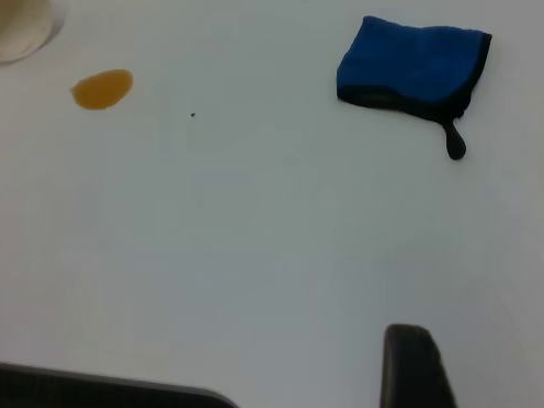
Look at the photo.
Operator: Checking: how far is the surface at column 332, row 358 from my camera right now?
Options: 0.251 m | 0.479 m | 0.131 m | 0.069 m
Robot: 0.479 m
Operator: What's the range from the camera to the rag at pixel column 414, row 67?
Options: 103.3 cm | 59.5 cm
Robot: 59.5 cm
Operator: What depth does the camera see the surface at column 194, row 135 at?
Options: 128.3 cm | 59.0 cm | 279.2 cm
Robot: 59.0 cm
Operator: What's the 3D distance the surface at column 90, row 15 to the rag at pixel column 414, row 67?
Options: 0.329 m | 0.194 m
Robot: 0.329 m
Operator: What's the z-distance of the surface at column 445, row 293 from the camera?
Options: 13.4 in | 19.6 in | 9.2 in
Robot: 19.6 in
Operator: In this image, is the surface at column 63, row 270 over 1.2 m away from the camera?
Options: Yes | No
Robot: No
